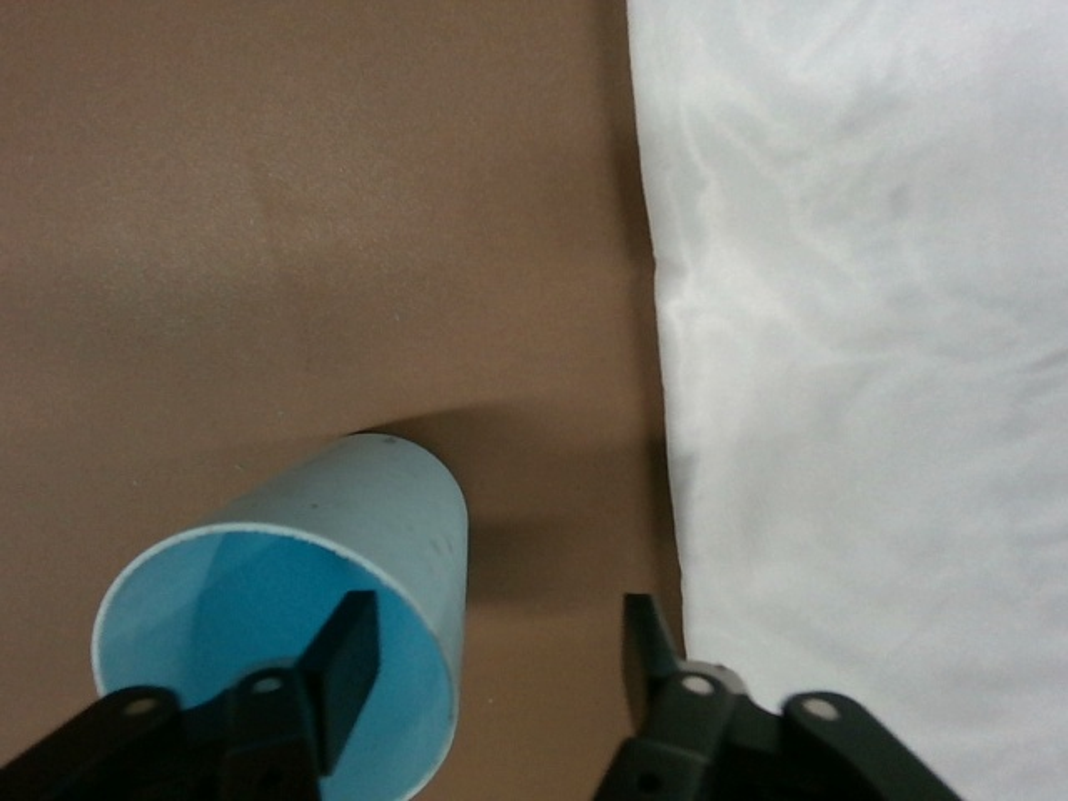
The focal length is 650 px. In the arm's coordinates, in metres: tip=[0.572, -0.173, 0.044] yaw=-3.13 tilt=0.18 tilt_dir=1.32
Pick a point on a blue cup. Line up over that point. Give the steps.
Blue cup: pixel (319, 574)
Spot straight below the gripper: (515, 556)
Offset right in the picture: about -0.063 m
Offset up in the picture: about -0.002 m
Picture right, in the arm's axes = (cos(yaw), sin(yaw)) = (cos(-3.13), sin(-3.13)) = (-1.000, -0.012)
Picture up, in the arm's axes = (-sin(yaw), cos(yaw)) = (0.012, -1.000)
Move = offset right * picture right + offset up * picture up = -0.063 * (-1.000, -0.012) + (-0.002) * (0.012, -1.000) = (0.063, 0.003) m
New position = tip + move = (0.572, -0.173) + (0.063, 0.003) = (0.635, -0.170) m
Length of the move = sqrt(0.063^2 + 0.003^2) = 0.063 m
Already lined up (within 0.02 m)? 0.063 >= 0.02, so no
